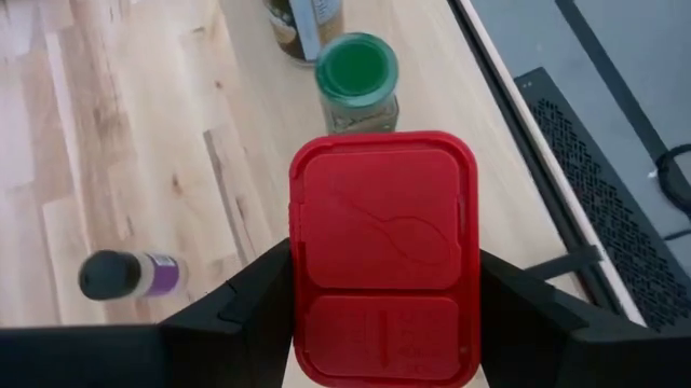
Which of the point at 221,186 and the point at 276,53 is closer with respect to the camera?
the point at 276,53

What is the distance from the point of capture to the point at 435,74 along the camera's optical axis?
0.298 m

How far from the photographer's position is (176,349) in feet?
0.130

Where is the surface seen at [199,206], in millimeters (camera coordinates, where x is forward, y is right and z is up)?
(435, -184, -11)

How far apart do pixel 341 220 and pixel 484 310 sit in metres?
0.041

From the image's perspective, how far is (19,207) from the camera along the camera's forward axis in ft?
1.461

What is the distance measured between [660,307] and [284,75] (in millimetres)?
777

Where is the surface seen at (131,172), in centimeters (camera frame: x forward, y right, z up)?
(44.9, -27.8, 3.2)

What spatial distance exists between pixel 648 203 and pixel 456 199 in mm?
1553

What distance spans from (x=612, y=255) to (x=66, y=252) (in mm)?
888

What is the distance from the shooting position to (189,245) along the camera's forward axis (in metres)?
0.425

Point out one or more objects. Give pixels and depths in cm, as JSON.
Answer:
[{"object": "red square tin", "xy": [383, 253], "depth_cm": 8.5}, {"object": "green-lidded jar", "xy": [357, 79], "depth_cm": 18.2}]

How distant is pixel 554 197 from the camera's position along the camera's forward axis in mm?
403

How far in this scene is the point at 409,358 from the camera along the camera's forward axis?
84mm

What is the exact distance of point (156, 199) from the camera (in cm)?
43.9

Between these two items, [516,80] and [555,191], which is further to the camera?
[516,80]

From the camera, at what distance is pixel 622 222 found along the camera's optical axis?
2.219 ft
